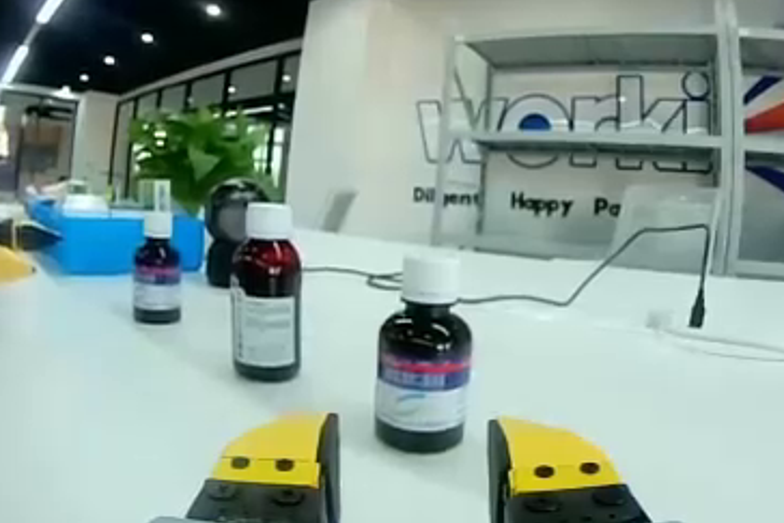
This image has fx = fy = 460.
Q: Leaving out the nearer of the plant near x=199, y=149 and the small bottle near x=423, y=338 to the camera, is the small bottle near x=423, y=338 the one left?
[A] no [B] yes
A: A
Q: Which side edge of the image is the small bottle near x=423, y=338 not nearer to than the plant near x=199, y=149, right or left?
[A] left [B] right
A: A
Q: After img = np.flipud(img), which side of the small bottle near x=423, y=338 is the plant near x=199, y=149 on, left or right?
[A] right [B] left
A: B
